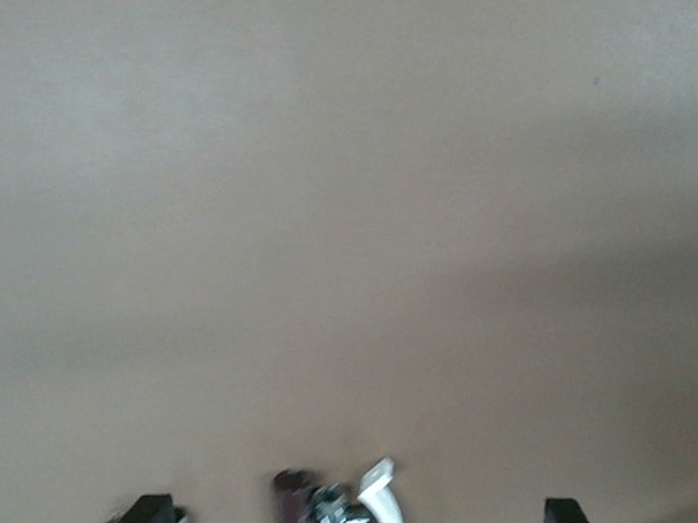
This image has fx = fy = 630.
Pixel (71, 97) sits 42 centimeters from the camera.
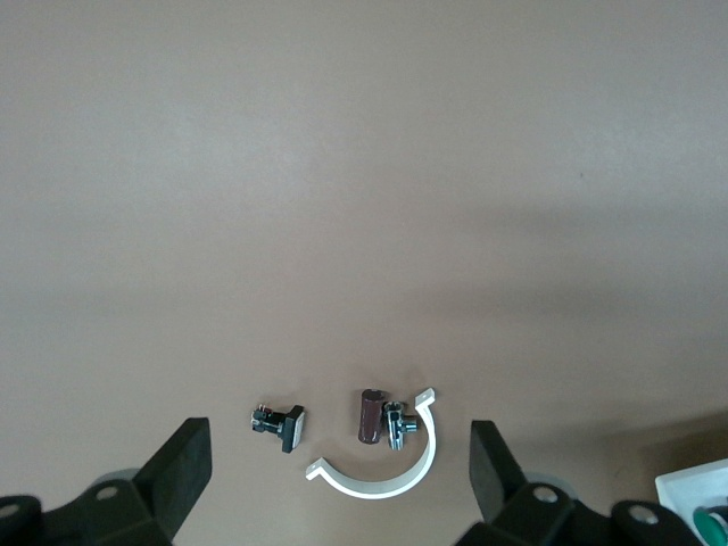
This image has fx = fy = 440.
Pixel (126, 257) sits 53 centimeters from the camera.
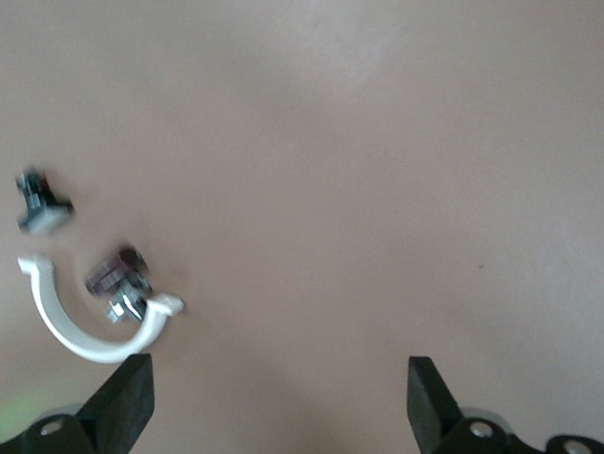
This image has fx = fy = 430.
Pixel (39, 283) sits 50 centimeters from the camera.
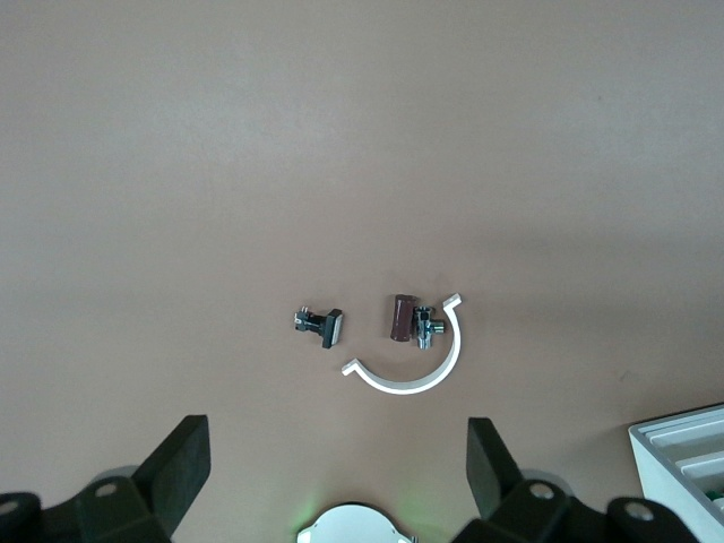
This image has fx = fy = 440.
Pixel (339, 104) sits 57 centimeters from the camera.
